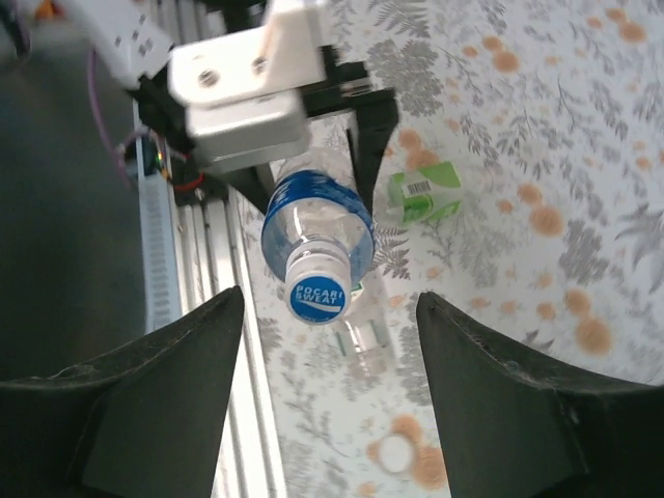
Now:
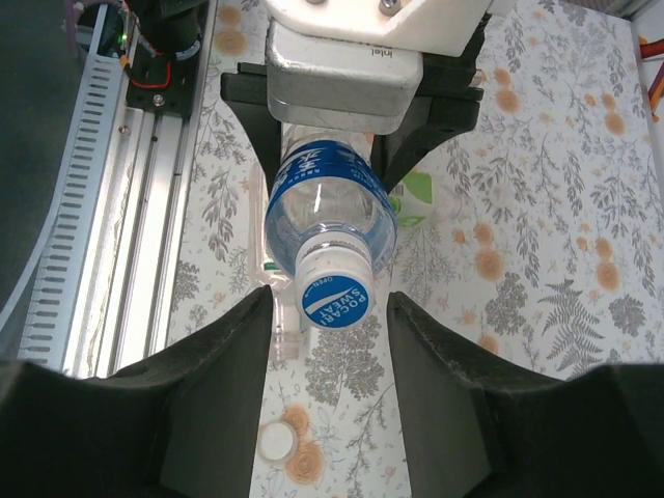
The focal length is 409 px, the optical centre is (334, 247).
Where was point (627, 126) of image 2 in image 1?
[647, 28]
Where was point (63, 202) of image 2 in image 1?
[155, 302]
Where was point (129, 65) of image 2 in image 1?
[169, 176]
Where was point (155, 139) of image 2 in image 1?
[207, 226]
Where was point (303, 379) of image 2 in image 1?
[400, 388]
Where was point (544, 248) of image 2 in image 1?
[601, 184]
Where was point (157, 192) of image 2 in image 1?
[222, 268]
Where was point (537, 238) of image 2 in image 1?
[590, 176]
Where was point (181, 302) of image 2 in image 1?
[270, 353]
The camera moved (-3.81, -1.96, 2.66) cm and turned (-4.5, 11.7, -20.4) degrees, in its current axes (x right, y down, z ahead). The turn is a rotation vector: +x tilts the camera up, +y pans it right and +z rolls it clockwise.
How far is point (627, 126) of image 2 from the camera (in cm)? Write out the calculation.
Same point in image 1: (647, 28)
Lens distortion: small
Without the rotation = (647, 28) rotated by (4.5, -11.7, 20.4) degrees = (593, 117)
Parallax in x = 593 - 627 = -34 px
Pixels from centre = 593 - 334 = 259 px
Depth = (focal length * move right - pixels from centre * move ahead) / parallax = (409 * (-3.81) - 259 * 2.66) / (-34) = (-1558.29 - 688.94) / (-34) = -2247.23 / (-34) = 66.1 cm
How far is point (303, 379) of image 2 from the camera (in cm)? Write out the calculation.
Same point in image 1: (400, 388)
Lens distortion: small
Without the rotation = (400, 388) rotated by (4.5, -11.7, 20.4) degrees = (271, 353)
Parallax in x = 271 - 303 = -32 px
Pixels from centre = 271 - 334 = -63 px
Depth = (focal length * move right - pixels from centre * move ahead) / parallax = (409 * (-3.81) - (-63) * 2.66) / (-32) = (-1558.29 - (-167.58)) / (-32) = -1390.71 / (-32) = 43.5 cm
